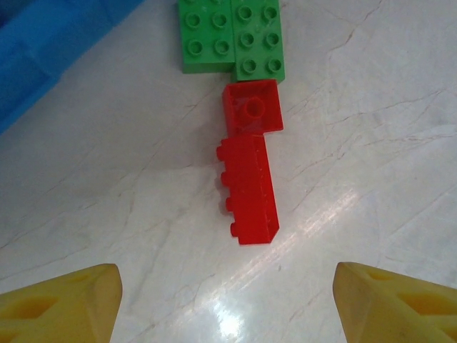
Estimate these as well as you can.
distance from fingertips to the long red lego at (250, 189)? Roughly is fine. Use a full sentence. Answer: Distance from the claw tips to the long red lego at (250, 189) is estimated at 7 cm.
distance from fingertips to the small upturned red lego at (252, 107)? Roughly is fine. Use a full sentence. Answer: Distance from the claw tips to the small upturned red lego at (252, 107) is estimated at 11 cm.
